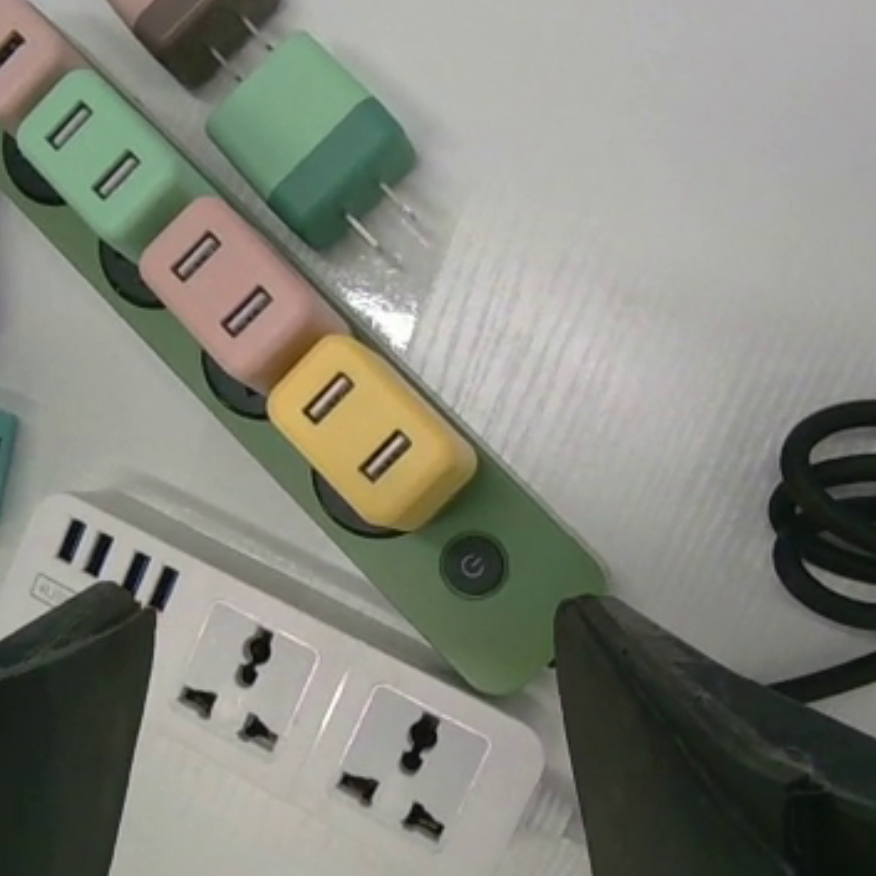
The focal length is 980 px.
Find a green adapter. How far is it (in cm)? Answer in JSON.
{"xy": [313, 142], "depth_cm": 26.5}
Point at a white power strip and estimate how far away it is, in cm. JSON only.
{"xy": [368, 743], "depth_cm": 25.3}
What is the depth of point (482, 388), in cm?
27.9
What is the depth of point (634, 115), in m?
0.271
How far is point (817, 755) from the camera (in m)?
0.083
